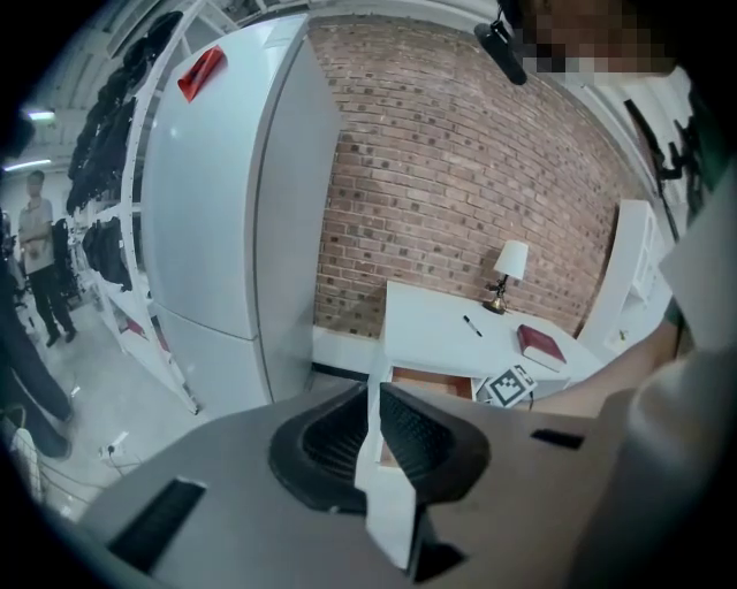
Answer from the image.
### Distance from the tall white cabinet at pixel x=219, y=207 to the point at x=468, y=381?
The Euclidean distance from the point at x=468, y=381 to the tall white cabinet at pixel x=219, y=207 measures 33.1 in.

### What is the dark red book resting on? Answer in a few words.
The white desk

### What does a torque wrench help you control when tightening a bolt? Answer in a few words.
How tightly it's turned

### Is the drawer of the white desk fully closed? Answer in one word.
No

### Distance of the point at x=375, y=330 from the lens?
The point at x=375, y=330 is at a depth of 42.0 in.

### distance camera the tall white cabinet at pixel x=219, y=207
Looking through the camera, the tall white cabinet at pixel x=219, y=207 is about 10.6 in away.

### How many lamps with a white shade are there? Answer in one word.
One

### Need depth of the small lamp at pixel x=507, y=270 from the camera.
Seen from the camera, the small lamp at pixel x=507, y=270 lies at a depth of 28.2 in.

